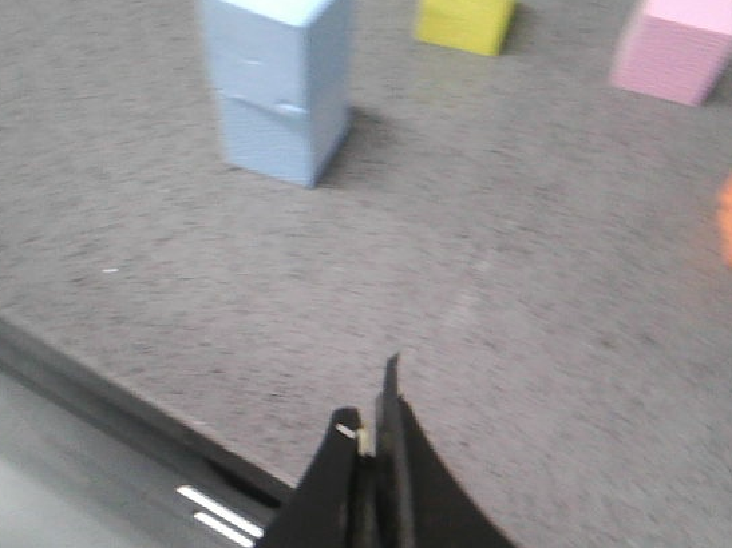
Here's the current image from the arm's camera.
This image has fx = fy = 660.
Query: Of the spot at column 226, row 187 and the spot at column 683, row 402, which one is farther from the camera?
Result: The spot at column 226, row 187.
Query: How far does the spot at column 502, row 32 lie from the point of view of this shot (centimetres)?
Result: Approximately 48.0 cm.
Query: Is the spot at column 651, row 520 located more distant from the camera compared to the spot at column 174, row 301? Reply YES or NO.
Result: NO.
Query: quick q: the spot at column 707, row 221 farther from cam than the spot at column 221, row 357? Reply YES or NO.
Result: YES.
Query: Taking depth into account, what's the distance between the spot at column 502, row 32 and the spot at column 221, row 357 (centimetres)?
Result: Approximately 31.1 cm.
